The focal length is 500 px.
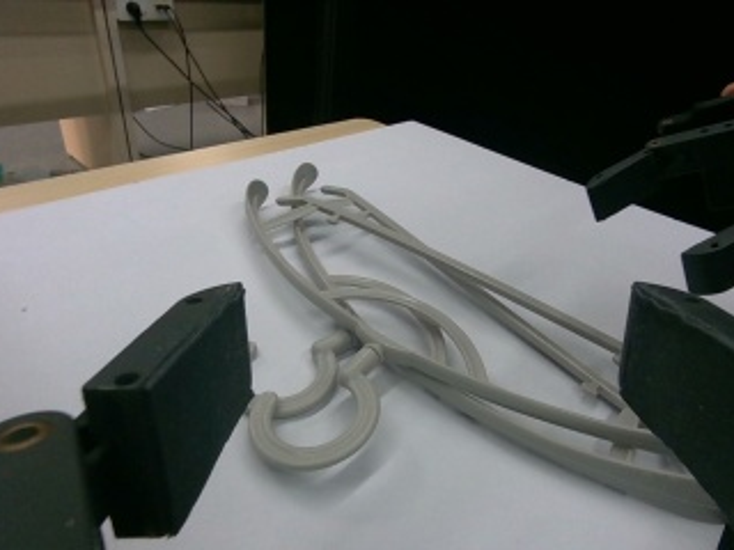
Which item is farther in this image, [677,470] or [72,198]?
[72,198]

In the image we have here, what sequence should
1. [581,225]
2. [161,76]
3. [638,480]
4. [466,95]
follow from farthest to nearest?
[161,76] > [466,95] > [581,225] > [638,480]

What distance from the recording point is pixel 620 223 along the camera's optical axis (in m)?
0.491

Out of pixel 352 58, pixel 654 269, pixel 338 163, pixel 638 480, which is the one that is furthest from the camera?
pixel 352 58

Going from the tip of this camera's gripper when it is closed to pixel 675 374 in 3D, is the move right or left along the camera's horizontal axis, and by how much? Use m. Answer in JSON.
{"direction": "right", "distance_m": 0.036}

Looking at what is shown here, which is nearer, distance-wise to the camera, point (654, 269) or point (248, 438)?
point (248, 438)

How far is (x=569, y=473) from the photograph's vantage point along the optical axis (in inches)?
9.76

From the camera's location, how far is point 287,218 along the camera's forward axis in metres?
0.408

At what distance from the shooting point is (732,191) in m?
0.255

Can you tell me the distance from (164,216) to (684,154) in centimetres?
38.1

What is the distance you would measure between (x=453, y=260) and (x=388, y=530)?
0.688 ft

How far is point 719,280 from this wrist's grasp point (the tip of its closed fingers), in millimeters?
148

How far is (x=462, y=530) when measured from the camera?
0.220 m

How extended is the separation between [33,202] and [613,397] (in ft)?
1.640

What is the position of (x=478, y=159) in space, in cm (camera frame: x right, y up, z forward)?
(13.7, 14.2, 60.3)

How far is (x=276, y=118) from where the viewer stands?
1583 millimetres

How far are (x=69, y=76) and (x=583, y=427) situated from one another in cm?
173.0

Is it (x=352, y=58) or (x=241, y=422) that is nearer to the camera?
(x=241, y=422)

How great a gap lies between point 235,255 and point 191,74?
1.548 metres

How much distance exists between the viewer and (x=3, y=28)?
4.468ft

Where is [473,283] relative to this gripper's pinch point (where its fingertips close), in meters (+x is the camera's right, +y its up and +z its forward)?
(0.062, 0.002, 0.250)

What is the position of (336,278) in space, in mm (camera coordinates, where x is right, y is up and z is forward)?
(-22, -2, 359)

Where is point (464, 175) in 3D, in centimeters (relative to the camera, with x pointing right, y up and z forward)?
(11.1, 11.3, 55.9)

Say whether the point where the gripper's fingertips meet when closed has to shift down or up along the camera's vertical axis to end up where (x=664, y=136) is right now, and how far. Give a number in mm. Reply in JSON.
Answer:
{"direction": "up", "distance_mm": 84}

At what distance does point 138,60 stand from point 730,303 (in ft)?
5.631

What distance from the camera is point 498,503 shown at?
23.2 cm

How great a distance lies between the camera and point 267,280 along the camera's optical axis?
36.5 cm
